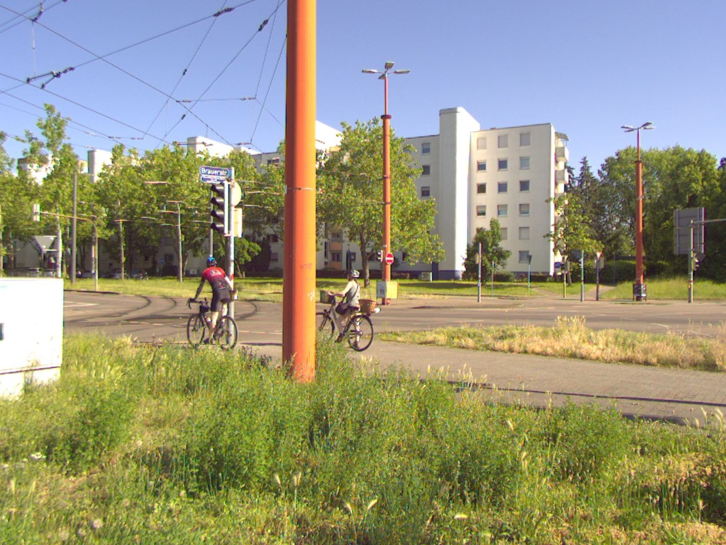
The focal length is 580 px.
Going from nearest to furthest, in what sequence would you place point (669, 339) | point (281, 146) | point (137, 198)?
point (281, 146)
point (669, 339)
point (137, 198)

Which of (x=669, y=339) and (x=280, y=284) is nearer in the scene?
(x=280, y=284)

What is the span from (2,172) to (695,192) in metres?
66.6

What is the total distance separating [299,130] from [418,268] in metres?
60.6

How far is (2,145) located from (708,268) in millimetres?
67961

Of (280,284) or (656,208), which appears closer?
(280,284)

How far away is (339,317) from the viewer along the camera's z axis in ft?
40.2

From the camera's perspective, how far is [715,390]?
25.4ft

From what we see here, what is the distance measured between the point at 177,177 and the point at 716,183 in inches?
2225

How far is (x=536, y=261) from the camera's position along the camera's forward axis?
7109 cm

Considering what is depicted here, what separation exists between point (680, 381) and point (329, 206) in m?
45.0

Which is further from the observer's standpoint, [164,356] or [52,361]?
[52,361]

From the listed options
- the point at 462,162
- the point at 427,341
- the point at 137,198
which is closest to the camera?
the point at 427,341

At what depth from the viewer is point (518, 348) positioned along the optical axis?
460 inches

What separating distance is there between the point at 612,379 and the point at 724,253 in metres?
61.2

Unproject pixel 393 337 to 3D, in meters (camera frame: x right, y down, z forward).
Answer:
(0.70, 1.43, 13.38)

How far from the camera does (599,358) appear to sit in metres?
10.7

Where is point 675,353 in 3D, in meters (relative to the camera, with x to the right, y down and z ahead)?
(5.56, 1.39, 10.64)

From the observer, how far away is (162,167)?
2104 inches

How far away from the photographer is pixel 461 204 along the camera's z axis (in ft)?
238

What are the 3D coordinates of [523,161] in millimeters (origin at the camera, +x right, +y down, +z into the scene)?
(19698, -13151, 72125)

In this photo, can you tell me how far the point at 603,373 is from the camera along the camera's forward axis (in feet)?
29.0

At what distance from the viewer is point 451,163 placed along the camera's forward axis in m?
71.2
